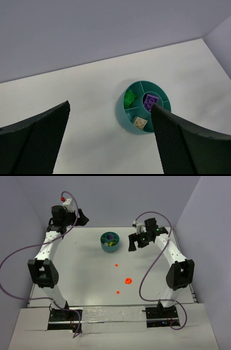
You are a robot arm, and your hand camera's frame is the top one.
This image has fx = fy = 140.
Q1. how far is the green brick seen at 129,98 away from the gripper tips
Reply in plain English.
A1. It's 28.3 centimeters.

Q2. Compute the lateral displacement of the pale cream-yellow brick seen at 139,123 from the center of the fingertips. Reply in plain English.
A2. Looks like 7.4 centimeters right.

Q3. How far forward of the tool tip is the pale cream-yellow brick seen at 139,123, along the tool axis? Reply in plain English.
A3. 9.3 centimeters more.

